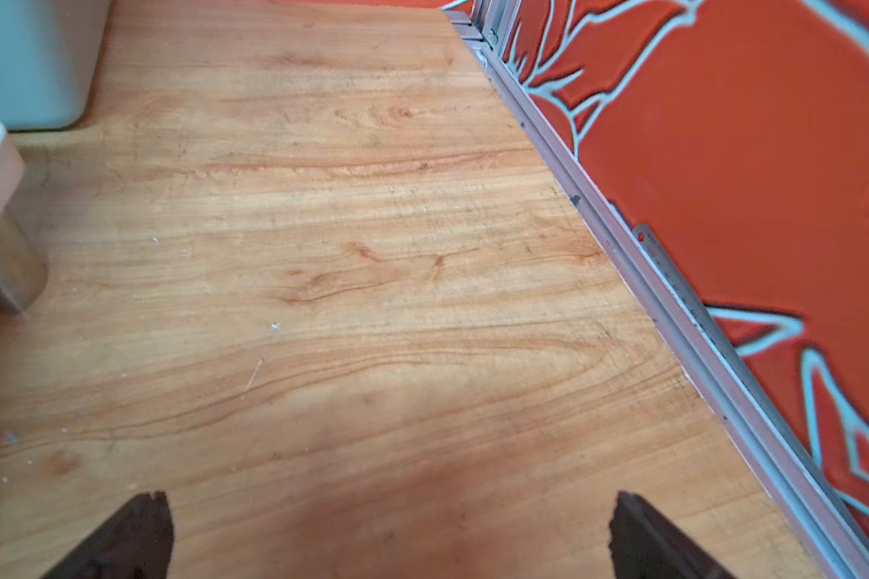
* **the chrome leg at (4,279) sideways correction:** 14.5 cm left
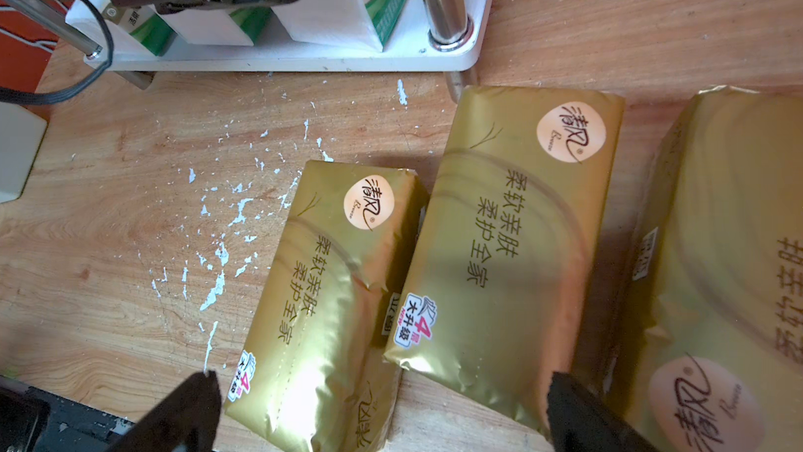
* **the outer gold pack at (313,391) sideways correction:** 3.9 cm left
